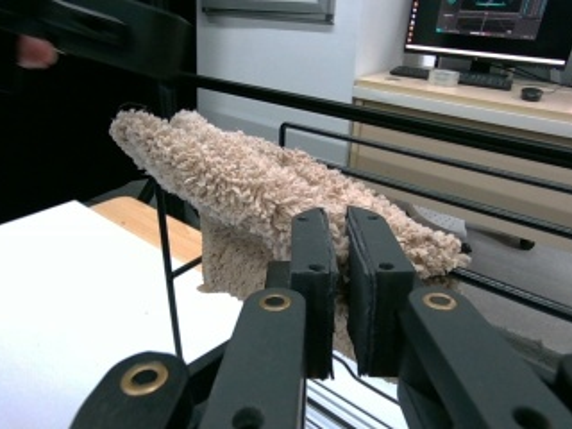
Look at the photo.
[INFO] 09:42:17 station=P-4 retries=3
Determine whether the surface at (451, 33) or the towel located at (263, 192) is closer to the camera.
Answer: towel located at (263, 192)
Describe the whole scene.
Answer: A dark gripper reaches toward a fluffy beige cloth draped over a black metal rack, which stands by a white surface. Behind it, a monitor and keyboard sit on a light wood-topped desk in what looks like an office or lab. Part of another dark object and a fingertip show at the upper left.
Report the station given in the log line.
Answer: The station in the log line is P-4.
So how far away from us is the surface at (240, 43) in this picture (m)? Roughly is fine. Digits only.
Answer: 1.6
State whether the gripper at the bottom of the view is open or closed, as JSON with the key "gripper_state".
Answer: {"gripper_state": "closed"}
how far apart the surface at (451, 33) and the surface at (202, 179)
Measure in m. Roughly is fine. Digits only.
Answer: 1.7
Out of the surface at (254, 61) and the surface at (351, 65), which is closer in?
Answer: surface at (351, 65)
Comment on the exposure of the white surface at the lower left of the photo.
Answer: The white surface is very bright and looks overexposed, with almost no detail visible.
